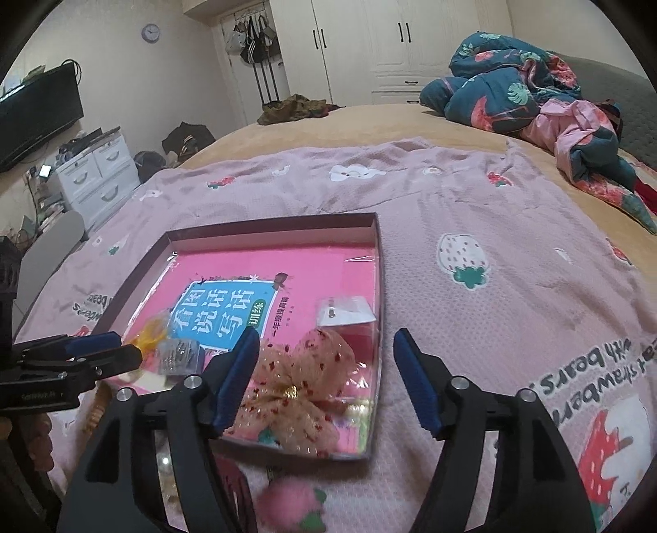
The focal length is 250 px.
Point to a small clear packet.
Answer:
(345, 312)

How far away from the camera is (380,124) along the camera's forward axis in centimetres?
82.8

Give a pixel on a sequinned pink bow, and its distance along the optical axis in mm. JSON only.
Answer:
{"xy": [304, 377], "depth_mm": 148}

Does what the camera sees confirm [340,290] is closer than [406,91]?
Yes

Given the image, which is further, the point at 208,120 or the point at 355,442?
the point at 208,120

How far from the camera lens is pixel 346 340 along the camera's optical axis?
166 mm

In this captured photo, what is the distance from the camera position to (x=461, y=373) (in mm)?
152

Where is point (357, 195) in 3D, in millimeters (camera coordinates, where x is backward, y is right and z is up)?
(-360, 46, 109)

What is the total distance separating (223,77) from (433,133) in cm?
320.7

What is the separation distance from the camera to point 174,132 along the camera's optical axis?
1.766m

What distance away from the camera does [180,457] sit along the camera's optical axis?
4.2 centimetres

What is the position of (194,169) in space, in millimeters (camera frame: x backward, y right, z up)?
(-627, -386, 293)

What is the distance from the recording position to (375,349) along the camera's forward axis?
164mm

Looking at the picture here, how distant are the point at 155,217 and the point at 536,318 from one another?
0.646 meters

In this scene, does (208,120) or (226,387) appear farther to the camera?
(208,120)

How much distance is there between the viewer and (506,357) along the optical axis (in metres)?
0.148

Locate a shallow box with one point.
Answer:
(376, 287)

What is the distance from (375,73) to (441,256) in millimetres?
2470

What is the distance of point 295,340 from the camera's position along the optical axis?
203 millimetres

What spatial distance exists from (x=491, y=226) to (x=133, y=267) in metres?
0.521
